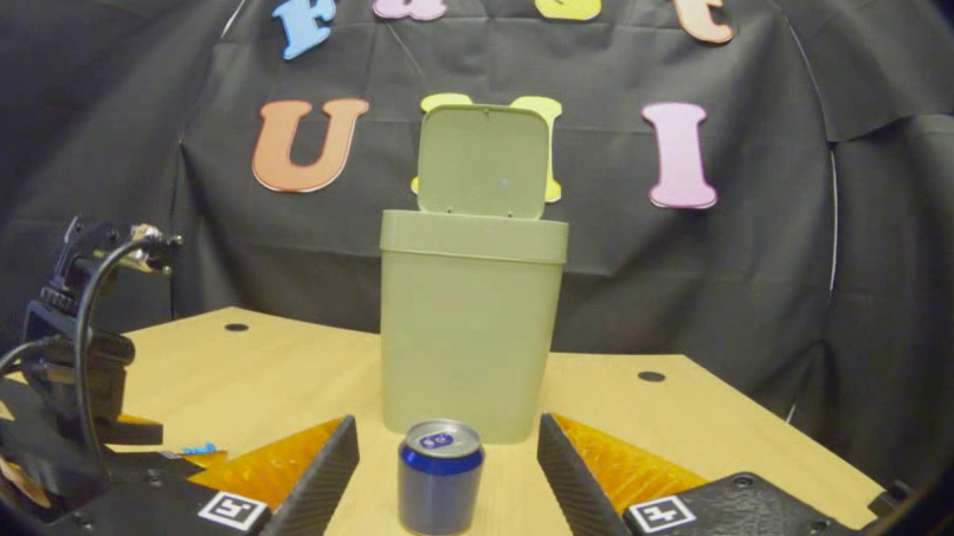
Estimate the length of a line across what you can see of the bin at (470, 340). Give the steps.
True span ≈ 18.6 cm
Edges: (381, 258), (561, 278)
Span in the image = √((561 - 381)² + (278 - 258)²) = 181 px
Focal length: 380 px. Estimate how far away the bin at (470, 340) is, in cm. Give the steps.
Distance from the camera = focal length · true span / span in the image = 380 · 18.6 / 181 = 39.0 cm
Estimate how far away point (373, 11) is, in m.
0.901
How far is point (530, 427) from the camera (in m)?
0.408
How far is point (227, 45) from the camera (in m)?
0.899
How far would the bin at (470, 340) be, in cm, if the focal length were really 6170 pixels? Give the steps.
Distance from the camera = focal length · true span / span in the image = 6170 · 18.6 / 181 = 634.0 cm
